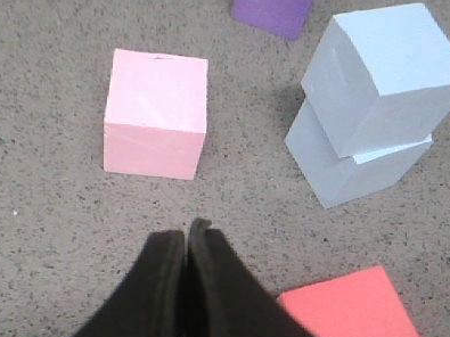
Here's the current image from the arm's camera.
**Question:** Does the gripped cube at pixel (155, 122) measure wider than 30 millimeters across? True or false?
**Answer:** true

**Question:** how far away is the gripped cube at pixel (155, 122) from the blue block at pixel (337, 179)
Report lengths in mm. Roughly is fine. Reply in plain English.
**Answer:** The gripped cube at pixel (155, 122) lies at a distance from the blue block at pixel (337, 179) of about 123 millimeters.

